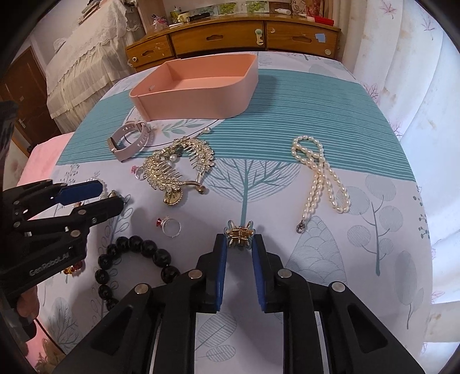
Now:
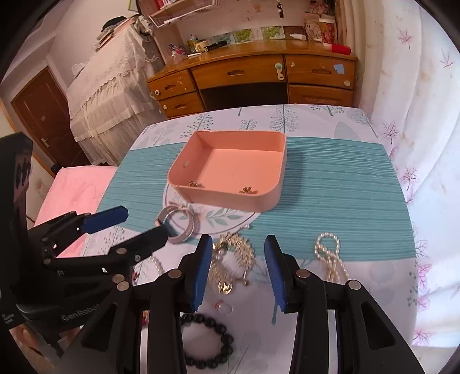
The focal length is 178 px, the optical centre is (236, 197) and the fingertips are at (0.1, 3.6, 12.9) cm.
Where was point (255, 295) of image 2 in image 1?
[213, 205]
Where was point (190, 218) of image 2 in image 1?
[144, 131]
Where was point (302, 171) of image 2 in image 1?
[274, 89]
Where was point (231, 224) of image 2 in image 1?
[190, 132]
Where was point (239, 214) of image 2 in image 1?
[200, 123]
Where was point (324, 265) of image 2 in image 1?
[306, 167]
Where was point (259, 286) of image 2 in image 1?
[218, 194]
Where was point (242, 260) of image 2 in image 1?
[198, 165]
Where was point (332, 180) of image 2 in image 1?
[308, 98]
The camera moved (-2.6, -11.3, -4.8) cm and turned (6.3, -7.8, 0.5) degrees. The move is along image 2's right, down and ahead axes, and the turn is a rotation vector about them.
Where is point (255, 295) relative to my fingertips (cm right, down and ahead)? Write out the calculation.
In image 1: (213, 205)
Lens distortion: too large to triangulate
Estimated depth ~ 22.6 cm
Right of the camera ~ 2.8 cm
Down from the camera ~ 14.1 cm
From the fingertips = (right, down, depth) - fingertips = (2.8, 14.1, 22.6) - (0.1, 3.6, 12.9) = (2.7, 10.5, 9.7) cm
Between the fingers? no
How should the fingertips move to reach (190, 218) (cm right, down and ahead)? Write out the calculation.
In image 1: (144, 131)
Lens distortion: too large to triangulate
Estimated depth ~ 30.7 cm
Right of the camera ~ -8.2 cm
Down from the camera ~ 3.9 cm
From the fingertips = (right, down, depth) - fingertips = (-8.2, 3.9, 30.7) - (0.1, 3.6, 12.9) = (-8.3, 0.3, 17.8) cm
Between the fingers? no
